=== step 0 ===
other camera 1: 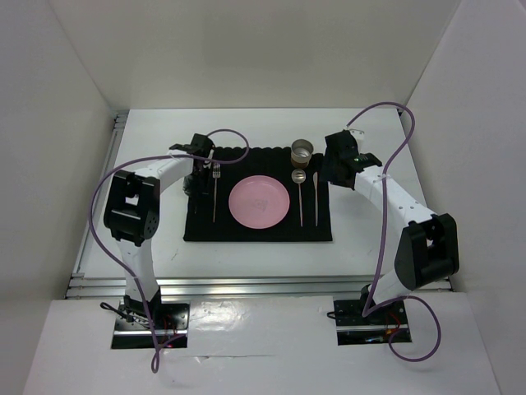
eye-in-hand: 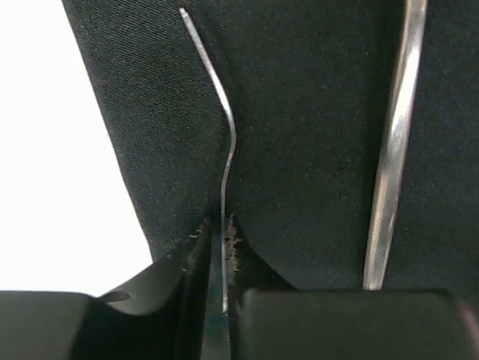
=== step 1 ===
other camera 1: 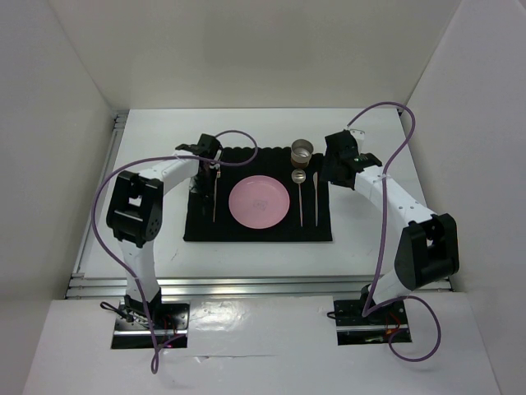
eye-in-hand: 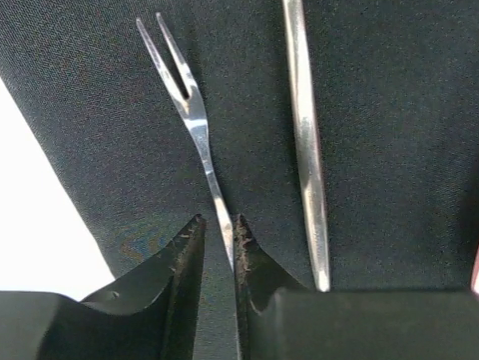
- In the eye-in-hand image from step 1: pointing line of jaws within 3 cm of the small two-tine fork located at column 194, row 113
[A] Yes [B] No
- [B]
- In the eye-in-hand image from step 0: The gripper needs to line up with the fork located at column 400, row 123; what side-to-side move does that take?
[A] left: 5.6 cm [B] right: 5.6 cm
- [B]
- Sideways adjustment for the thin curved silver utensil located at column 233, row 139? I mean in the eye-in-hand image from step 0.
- right: 0.6 cm
